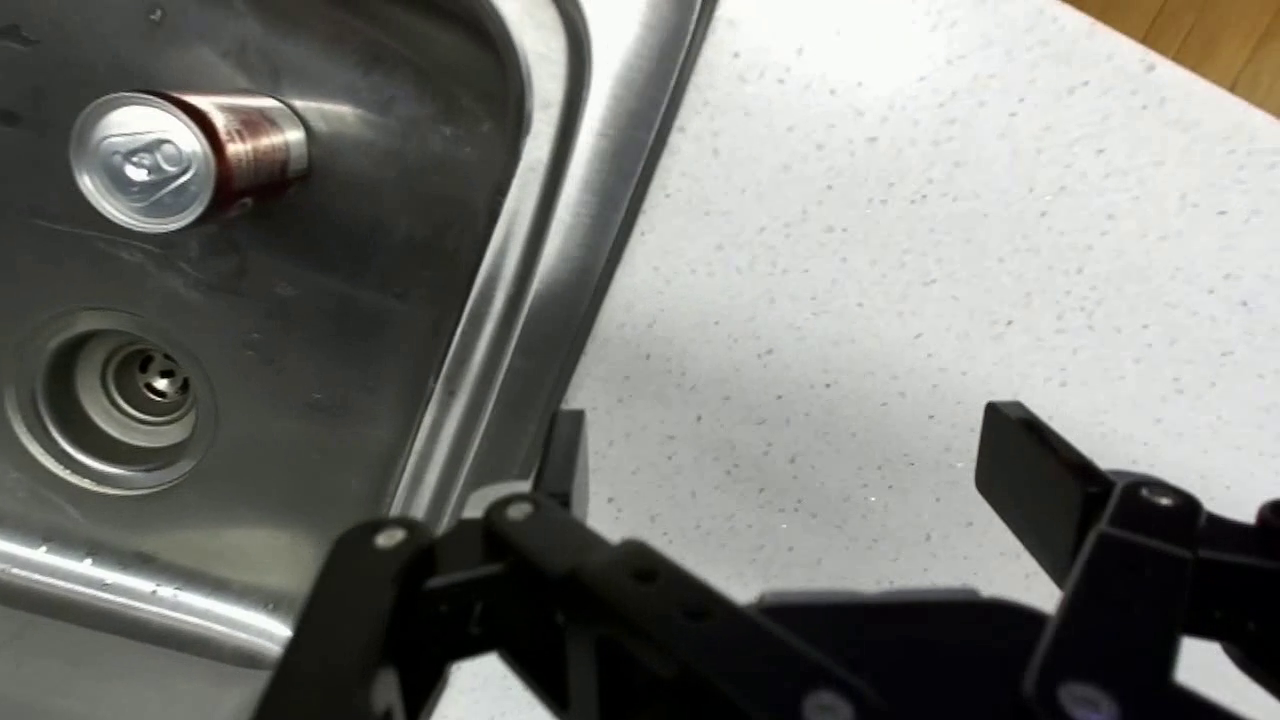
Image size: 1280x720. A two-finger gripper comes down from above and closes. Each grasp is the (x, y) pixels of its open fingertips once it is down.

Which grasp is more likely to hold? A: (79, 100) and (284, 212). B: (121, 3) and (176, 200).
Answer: A

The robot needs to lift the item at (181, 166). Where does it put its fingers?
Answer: [[149, 65], [214, 243]]

